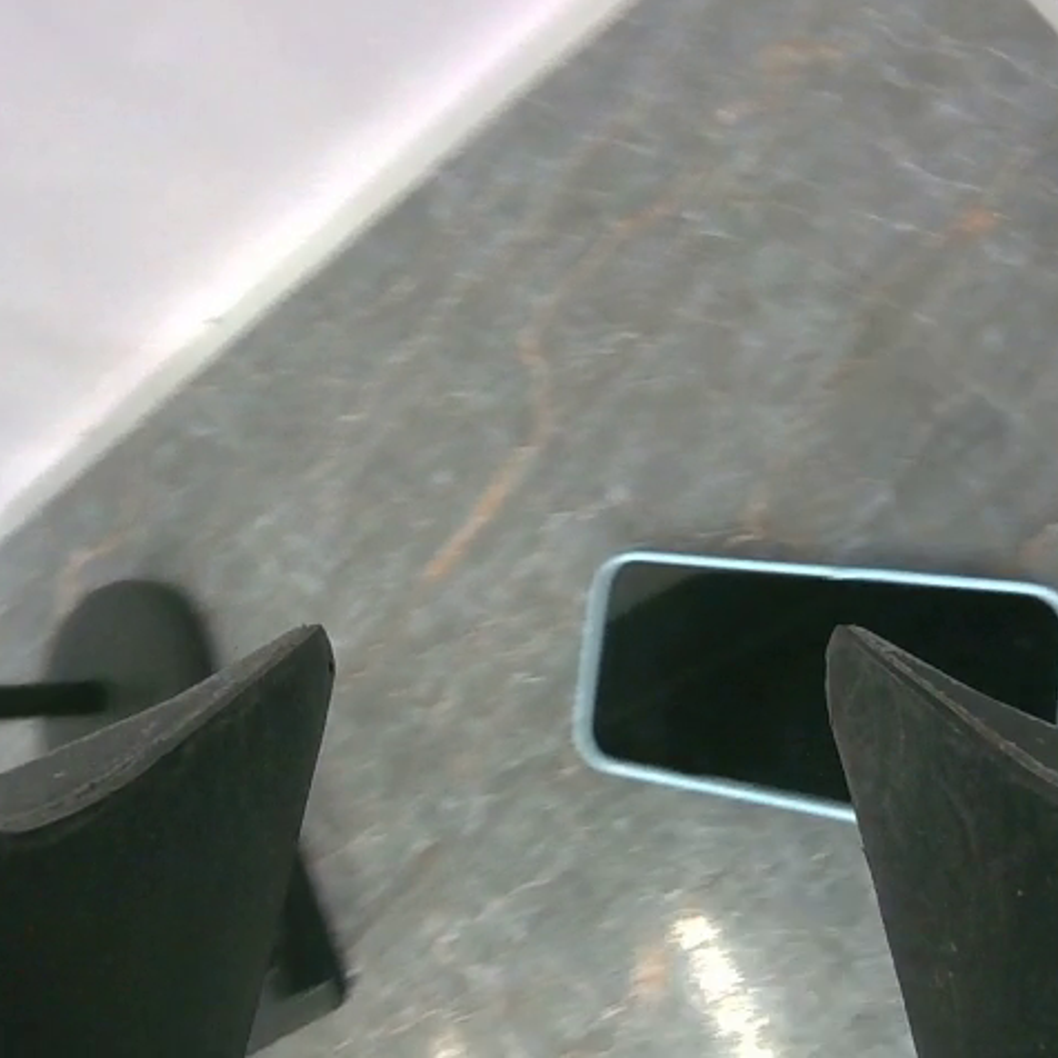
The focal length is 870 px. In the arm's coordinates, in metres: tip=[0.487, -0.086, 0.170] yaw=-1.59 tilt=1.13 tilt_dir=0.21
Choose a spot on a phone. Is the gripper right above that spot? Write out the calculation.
Phone: pixel (699, 696)
Going straight down, the gripper lands at: (783, 677)
Gap right in the image ≈ -0.028 m
Gap up in the image ≈ -0.006 m
Image right, in the arm's axes = (cos(yaw), sin(yaw)) = (cos(-1.59), sin(-1.59)) = (-0.019, -1.000)
Image up, in the arm's axes = (-sin(yaw), cos(yaw)) = (1.000, -0.019)
Move = gap right * image right + gap up * image up = -0.028 * (-0.019, -1.000) + (-0.006) * (1.000, -0.019) = (-0.005, 0.028) m
New position = tip + move = (0.487, -0.086) + (-0.005, 0.028) = (0.482, -0.058) m
Distance to move = sqrt((-0.005)^2 + 0.028^2) = 0.028 m
Lined up (within 0.02 m)? 0.028 >= 0.02, so no
